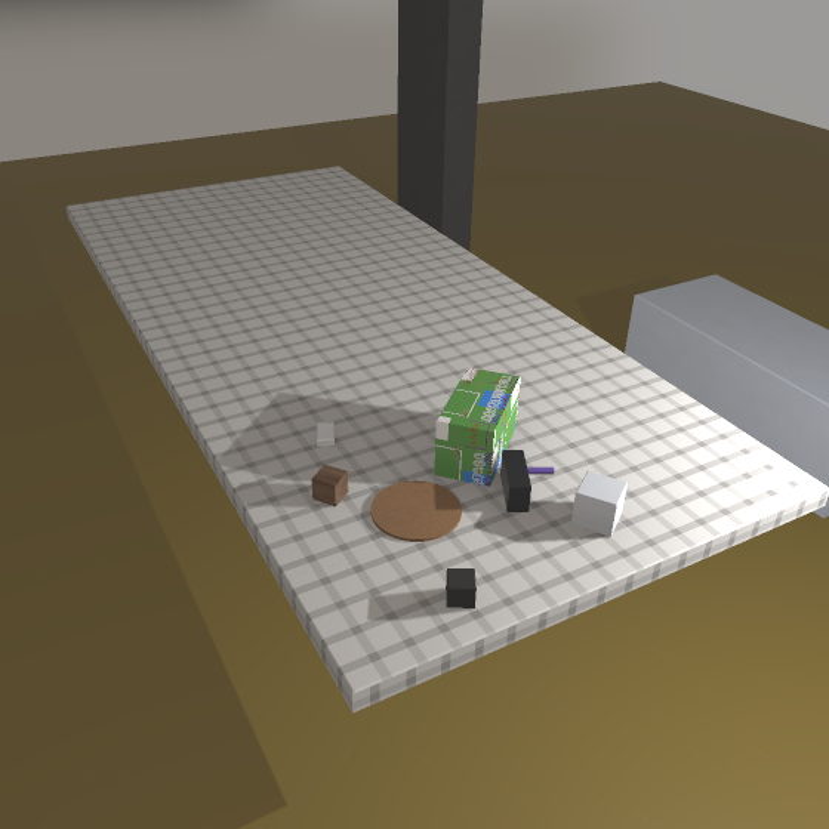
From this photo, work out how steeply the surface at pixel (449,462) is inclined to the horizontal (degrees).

90°

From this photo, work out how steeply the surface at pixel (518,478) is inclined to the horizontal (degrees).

0°

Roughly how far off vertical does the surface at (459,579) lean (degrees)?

89°

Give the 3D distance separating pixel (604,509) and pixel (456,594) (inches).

7.9 inches

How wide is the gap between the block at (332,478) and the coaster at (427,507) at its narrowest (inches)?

1.4 inches

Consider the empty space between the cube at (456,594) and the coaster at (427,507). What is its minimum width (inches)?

2.9 inches

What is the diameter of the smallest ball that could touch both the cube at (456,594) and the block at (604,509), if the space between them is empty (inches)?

6.0 inches

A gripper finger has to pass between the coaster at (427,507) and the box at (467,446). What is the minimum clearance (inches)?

0.8 inches

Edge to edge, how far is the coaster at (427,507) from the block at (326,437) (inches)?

4.3 inches

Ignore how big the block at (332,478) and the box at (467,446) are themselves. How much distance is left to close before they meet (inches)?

4.2 inches

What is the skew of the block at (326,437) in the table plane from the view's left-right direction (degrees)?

85°

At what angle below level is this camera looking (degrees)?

33°

